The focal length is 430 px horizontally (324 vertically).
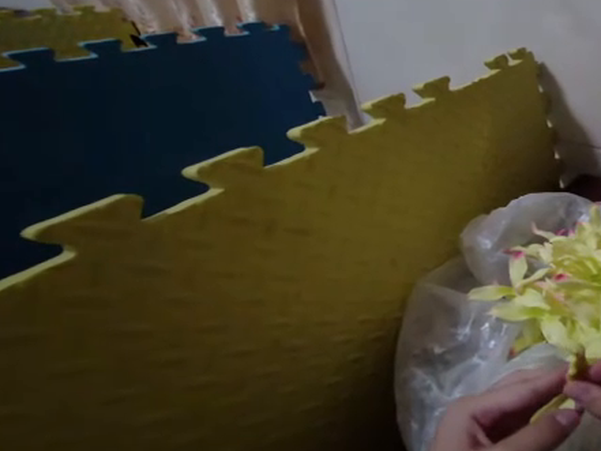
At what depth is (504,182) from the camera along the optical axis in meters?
0.546

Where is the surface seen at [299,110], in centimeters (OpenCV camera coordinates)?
(-0.5, -33.0, 99.4)

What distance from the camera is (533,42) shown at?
564mm

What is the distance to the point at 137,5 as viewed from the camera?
1302 mm

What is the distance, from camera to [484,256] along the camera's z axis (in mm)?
413

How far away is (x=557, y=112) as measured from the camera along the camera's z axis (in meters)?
0.611

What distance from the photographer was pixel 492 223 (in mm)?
423

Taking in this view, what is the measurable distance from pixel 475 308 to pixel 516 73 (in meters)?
0.439

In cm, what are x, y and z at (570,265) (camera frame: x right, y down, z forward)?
(21.2, 5.0, 31.0)

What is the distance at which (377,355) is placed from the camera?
0.440m

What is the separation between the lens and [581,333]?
0.310 metres

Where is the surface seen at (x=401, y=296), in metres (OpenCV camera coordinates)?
(0.098, 0.096, 0.444)

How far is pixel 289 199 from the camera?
1.148ft
